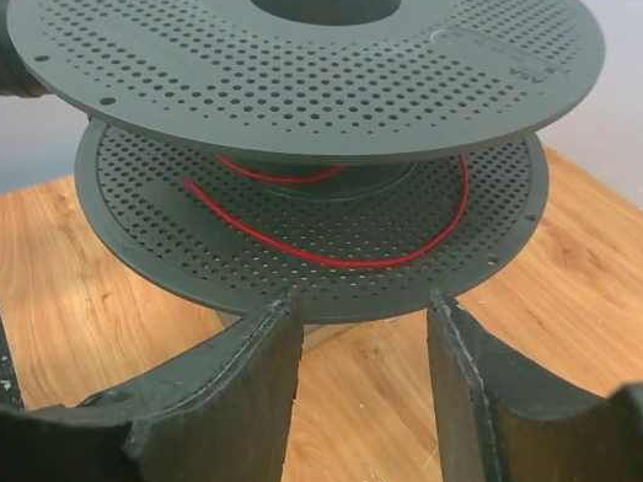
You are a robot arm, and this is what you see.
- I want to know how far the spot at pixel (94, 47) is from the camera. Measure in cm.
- 15.1 cm
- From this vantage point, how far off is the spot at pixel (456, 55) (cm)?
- 15.4 cm
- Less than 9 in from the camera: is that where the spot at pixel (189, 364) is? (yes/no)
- yes
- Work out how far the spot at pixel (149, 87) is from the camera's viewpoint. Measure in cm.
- 13.7 cm
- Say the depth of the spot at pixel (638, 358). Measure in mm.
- 487 mm
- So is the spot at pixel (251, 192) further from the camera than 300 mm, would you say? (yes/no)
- no
